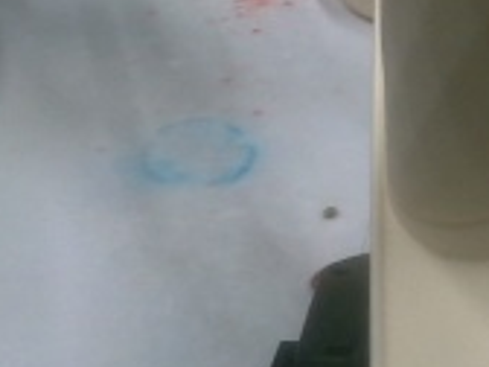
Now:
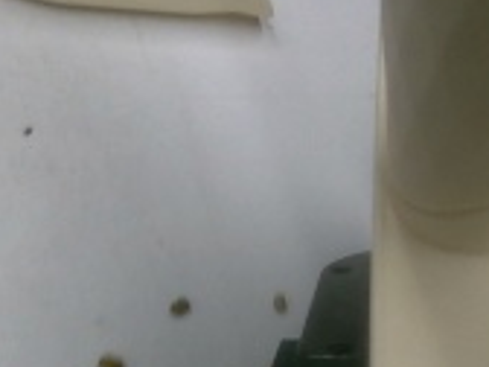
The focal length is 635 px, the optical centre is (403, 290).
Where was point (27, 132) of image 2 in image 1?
hidden
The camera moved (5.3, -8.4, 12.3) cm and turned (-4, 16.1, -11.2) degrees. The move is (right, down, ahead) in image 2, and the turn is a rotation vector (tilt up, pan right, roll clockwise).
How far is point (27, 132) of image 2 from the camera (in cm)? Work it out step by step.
In image 1: hidden, so can't triangulate
Depth by eye ≈ 18.1 cm
